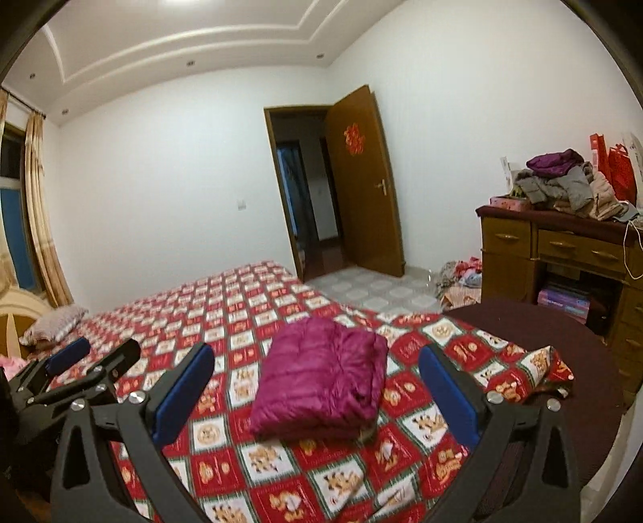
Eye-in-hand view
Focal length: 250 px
[INFO] camera-to-point at (239, 239) distance: 2.37m
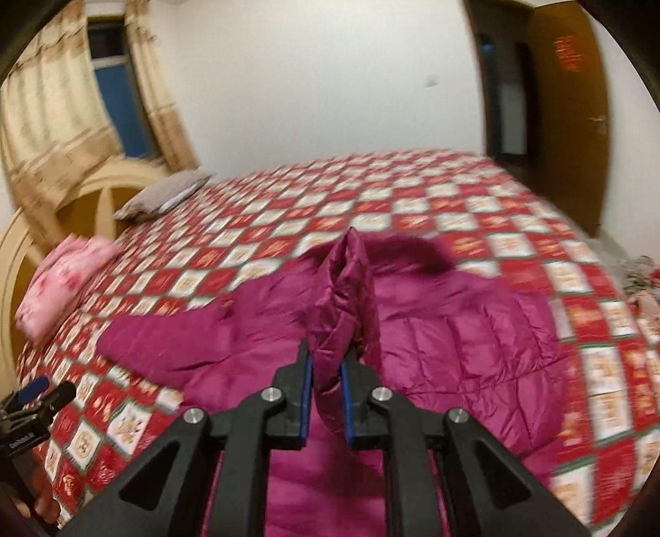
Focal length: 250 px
[INFO] camera-to-point at (158, 397) distance: 0.27m
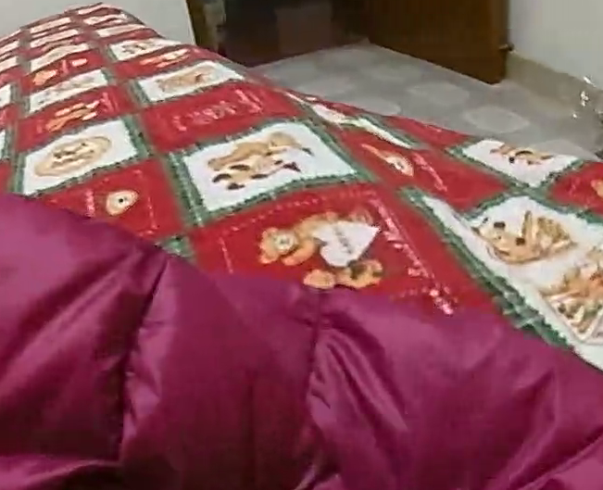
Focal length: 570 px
[INFO] camera-to-point at (496, 106) distance: 1.79m
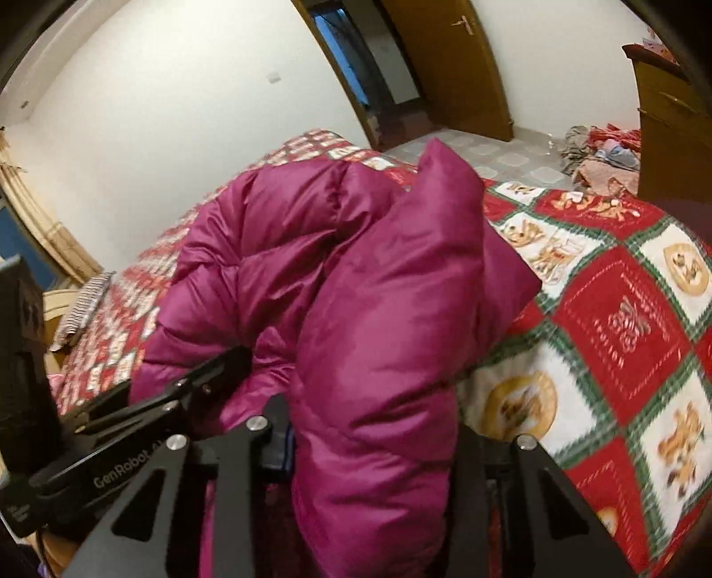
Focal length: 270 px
[INFO] camera-to-point at (319, 345) distance: 0.08m
